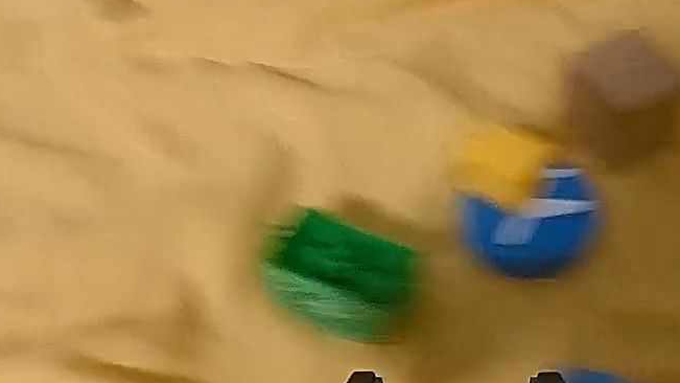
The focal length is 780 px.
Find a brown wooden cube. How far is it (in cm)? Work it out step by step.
Location: (626, 92)
Endpoints: (577, 55), (667, 141)
Size in the image = √((667 − 577)² + (141 − 55)²) = 124 px
Real size ≈ 3.9 cm
Depth = focal length × real size / size in the image = 780 × 3.9 / 124 = 24.5 cm
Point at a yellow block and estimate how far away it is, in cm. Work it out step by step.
Location: (498, 163)
Endpoints: (458, 148), (540, 179)
Size in the image = √((540 − 458)² + (179 − 148)²) = 88 px
Real size ≈ 2.5 cm
Depth = focal length × real size / size in the image = 780 × 2.5 / 88 = 22.2 cm
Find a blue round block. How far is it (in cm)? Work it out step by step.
Location: (545, 239)
Endpoints: (469, 248), (599, 206)
Size in the image = √((599 − 469)² + (248 − 206)²) = 137 px
Real size ≈ 3.9 cm
Depth = focal length × real size / size in the image = 780 × 3.9 / 137 = 22.2 cm
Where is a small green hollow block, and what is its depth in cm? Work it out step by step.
Location: (330, 272)
Endpoints: (265, 247), (407, 305)
Size in the image = √((407 − 265)² + (305 − 247)²) = 153 px
Real size ≈ 3.9 cm
Depth = focal length × real size / size in the image = 780 × 3.9 / 153 = 19.9 cm
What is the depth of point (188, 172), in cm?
22.3
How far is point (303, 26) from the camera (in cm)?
25.5
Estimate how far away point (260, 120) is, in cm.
23.4
